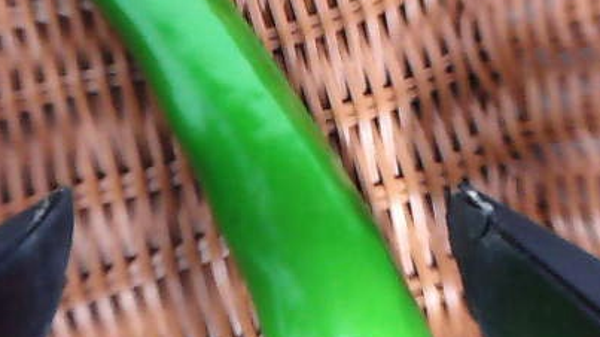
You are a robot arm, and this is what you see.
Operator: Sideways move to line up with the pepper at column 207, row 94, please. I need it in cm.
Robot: 1.1 cm left
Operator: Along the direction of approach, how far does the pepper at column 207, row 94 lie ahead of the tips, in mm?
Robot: 6 mm
